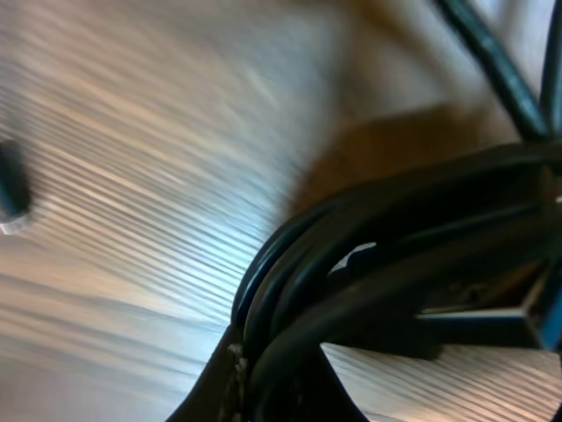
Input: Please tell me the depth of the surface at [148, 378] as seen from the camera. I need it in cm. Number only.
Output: 15.4
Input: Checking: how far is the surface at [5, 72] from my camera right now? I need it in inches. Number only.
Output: 4.3
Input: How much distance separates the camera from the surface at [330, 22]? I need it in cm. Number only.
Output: 8.6
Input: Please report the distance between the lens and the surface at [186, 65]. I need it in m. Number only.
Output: 0.097
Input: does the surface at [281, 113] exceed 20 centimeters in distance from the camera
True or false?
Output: False.
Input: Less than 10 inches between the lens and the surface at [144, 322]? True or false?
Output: True.
